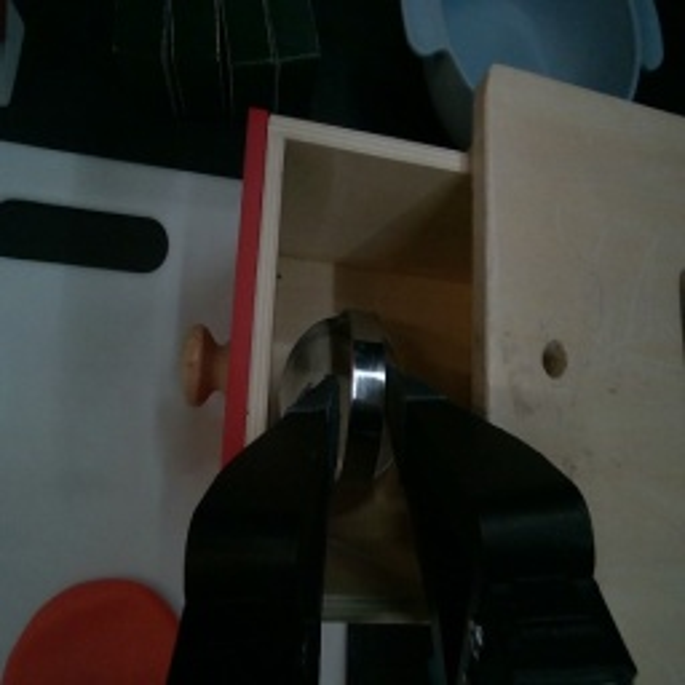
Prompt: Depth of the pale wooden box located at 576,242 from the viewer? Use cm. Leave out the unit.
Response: 12

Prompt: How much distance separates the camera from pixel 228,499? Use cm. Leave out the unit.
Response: 8

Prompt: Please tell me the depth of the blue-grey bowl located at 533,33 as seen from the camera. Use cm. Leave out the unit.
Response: 25

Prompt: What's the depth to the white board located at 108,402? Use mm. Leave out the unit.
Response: 213

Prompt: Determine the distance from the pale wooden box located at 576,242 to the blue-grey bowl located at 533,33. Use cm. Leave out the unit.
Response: 19

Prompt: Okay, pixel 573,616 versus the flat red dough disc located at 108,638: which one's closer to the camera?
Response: pixel 573,616

